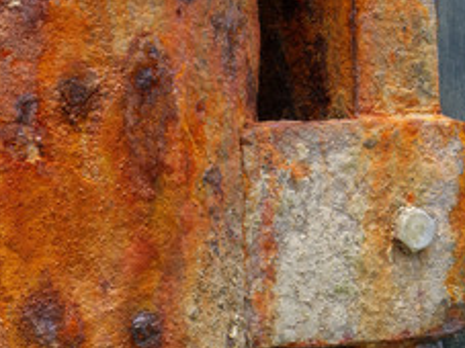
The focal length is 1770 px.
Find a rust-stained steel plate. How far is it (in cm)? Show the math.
Location: (355, 230)
Edges: (255, 346), (451, 121)
Span in the image = sqrt((451 - 255)**2 + (346 - 121)**2) = 298 px
Actual span ~ 20.2 cm
Depth = focal length * actual span / span in the image = 1770 * 20.2 / 298 = 120.0 cm
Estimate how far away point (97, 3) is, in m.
1.123
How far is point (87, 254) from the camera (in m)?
1.137
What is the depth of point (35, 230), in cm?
113.5
